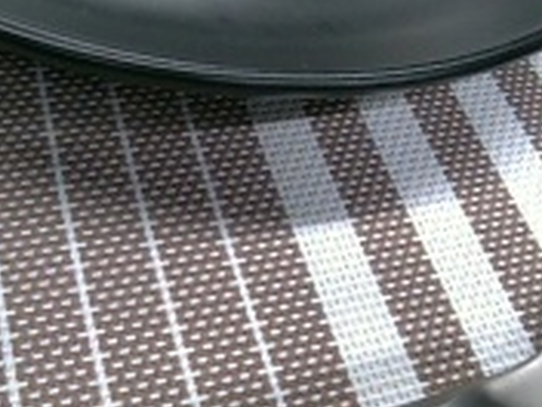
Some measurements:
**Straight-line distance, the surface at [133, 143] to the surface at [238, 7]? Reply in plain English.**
The Euclidean distance from the surface at [133, 143] to the surface at [238, 7] measures 1.4 inches.

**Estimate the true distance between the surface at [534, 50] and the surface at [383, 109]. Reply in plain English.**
The Euclidean distance from the surface at [534, 50] to the surface at [383, 109] measures 1.2 inches.

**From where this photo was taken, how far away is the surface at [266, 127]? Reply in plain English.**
Measured from the camera, the surface at [266, 127] is 5.1 inches away.

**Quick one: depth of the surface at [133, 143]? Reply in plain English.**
Along the camera's viewing axis, the surface at [133, 143] is 4.7 inches out.

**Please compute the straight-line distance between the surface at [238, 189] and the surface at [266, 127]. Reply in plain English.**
The real-world distance between the surface at [238, 189] and the surface at [266, 127] is approximately 0.6 inches.

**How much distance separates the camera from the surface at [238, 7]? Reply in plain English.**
From where the picture was taken, the surface at [238, 7] is about 5.2 inches away.

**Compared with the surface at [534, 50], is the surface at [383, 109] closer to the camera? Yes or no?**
No.

